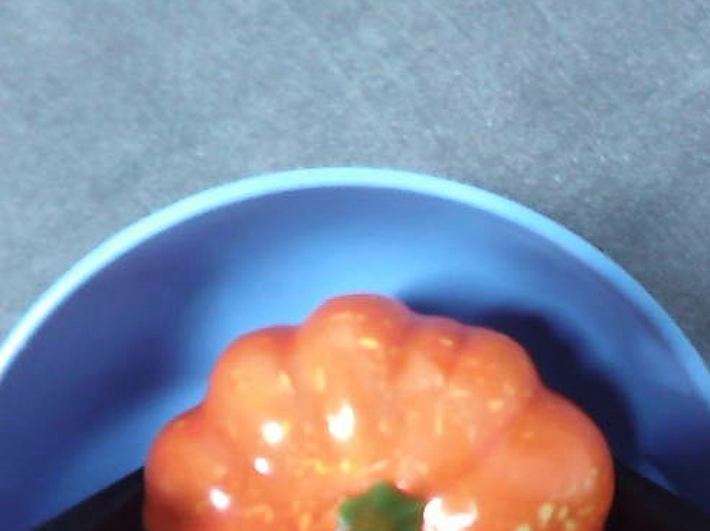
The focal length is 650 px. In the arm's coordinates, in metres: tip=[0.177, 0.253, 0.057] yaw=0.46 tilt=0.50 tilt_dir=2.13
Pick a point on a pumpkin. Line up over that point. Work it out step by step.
Pumpkin: at (382, 524)
Where the gripper would land: (385, 481)
Offset right in the image ≈ 0.001 m
Offset up in the image ≈ -0.003 m
Image right, in the arm's axes = (cos(yaw), sin(yaw)) = (cos(0.46), sin(0.46)) = (0.896, 0.444)
Image up, in the arm's axes = (-sin(yaw), cos(yaw)) = (-0.444, 0.896)
Move = offset right * image right + offset up * image up = 0.001 * (0.896, 0.444) + (-0.003) * (-0.444, 0.896) = (0.002, -0.002) m
New position = tip + move = (0.177, 0.253) + (0.002, -0.002) = (0.179, 0.251) m
Length of the move = sqrt(0.002^2 + (-0.002)^2) = 0.003 m
Lined up before moving (within 0.02 m)? 0.003 < 0.02, so yes
